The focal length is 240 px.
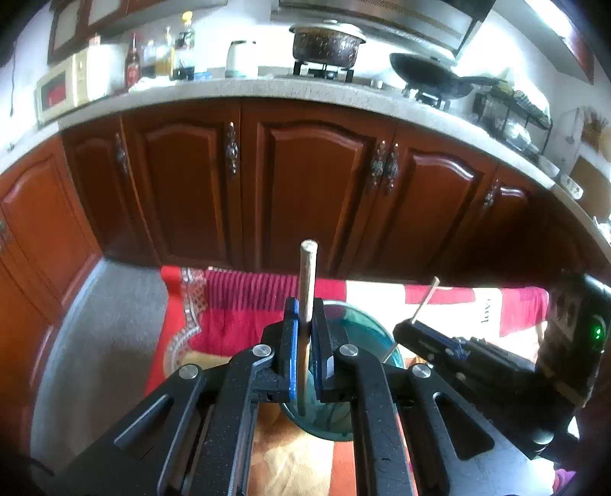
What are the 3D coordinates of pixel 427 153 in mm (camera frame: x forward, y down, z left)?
(556, -271, -354)

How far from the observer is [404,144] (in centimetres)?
54.3

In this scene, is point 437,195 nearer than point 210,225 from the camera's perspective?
Yes

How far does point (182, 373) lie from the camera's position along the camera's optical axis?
6.3 cm

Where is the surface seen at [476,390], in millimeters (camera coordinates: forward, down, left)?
(85, 78, -97)

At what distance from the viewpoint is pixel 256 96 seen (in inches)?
18.79

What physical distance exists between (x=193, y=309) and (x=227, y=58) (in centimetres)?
71.1

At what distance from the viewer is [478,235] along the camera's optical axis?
0.73 meters

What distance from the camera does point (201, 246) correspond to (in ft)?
2.74

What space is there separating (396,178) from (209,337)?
61.2cm

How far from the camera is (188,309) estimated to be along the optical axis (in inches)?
12.95

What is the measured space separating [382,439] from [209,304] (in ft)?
1.06

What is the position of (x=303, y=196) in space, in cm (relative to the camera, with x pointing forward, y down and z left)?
(67.9, -15.8, -0.6)

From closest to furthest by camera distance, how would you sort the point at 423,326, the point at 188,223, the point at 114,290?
the point at 423,326, the point at 188,223, the point at 114,290

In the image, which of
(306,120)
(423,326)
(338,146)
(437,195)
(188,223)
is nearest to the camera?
(423,326)

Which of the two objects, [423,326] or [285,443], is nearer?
[423,326]

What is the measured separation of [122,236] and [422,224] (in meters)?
1.19

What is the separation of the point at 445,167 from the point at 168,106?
806 mm

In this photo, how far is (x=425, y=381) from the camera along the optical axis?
0.06 meters

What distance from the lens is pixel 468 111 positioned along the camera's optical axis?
2.833ft

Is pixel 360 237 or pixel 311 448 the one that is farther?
pixel 360 237

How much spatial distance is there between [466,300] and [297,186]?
0.52 metres

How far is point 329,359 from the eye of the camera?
0.256 ft
